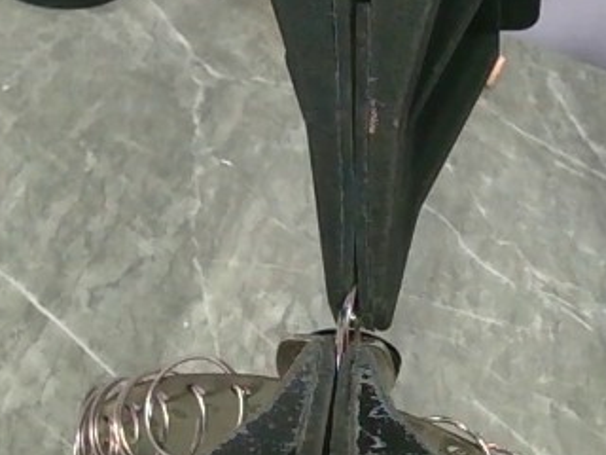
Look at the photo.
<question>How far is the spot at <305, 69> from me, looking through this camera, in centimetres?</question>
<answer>14.8 cm.</answer>
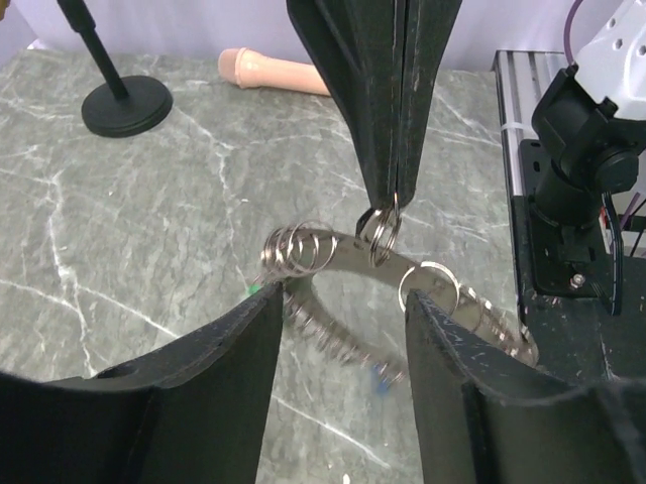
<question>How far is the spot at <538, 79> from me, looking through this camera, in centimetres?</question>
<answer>55.7 cm.</answer>
